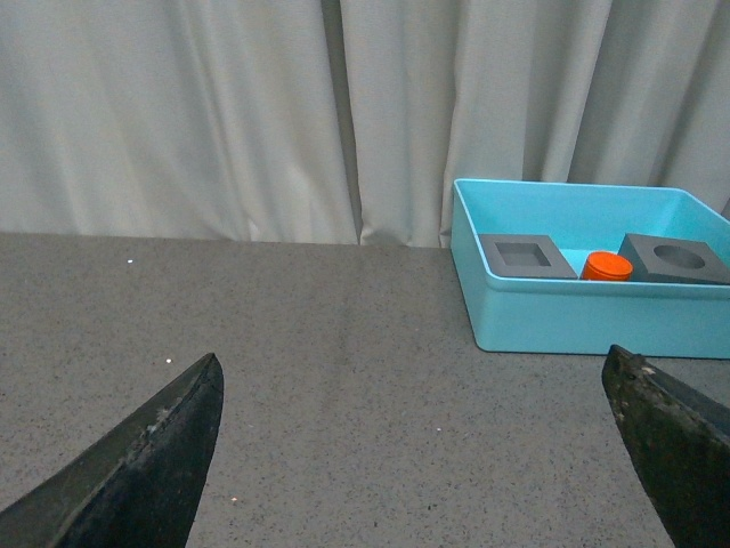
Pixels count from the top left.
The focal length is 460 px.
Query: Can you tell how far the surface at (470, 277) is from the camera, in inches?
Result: Maybe 20.5 inches.
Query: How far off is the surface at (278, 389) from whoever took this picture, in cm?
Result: 43.9 centimetres.
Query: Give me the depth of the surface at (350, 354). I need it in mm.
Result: It's 483 millimetres away.
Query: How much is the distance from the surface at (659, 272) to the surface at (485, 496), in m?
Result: Roughly 0.314 metres.
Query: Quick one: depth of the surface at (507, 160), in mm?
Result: Estimated at 605 millimetres.
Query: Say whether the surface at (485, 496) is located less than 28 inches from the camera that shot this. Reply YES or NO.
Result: YES
